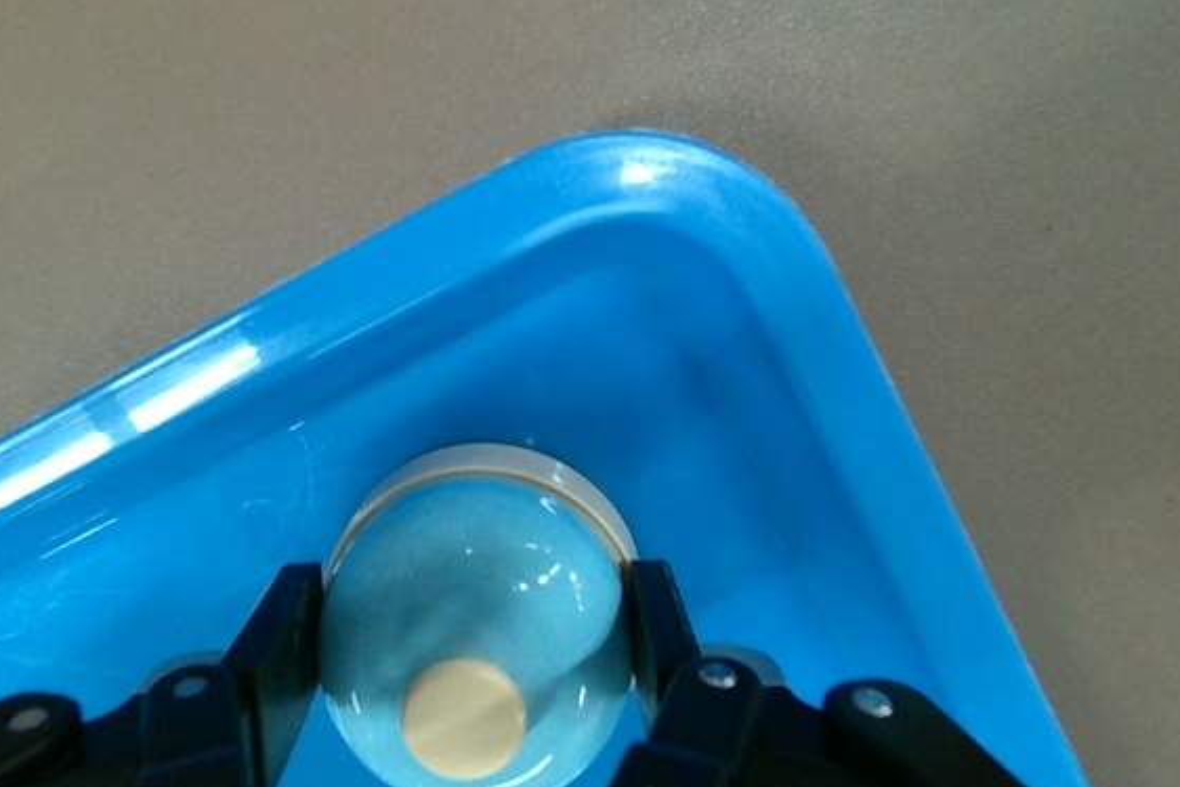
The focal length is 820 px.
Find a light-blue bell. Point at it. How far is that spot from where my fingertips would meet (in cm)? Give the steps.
Where the fingertips would meet: at (474, 597), depth ≈ 16.4 cm
Light-blue bell: at (481, 563), depth ≈ 13.1 cm
Ahead = object depth - fingertip depth = 13.1 - 16.4 = -3.3 cm
Right of the fingertips ≈ 0.3 cm
Down from the fingertips ≈ -1.7 cm
Total distance = √(ahead² + right² + down²) = √((-3.3)² + 0.3² + (-1.7)²) = 3.7 cm
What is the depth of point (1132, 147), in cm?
15.5
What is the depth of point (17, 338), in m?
0.173
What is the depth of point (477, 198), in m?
0.132
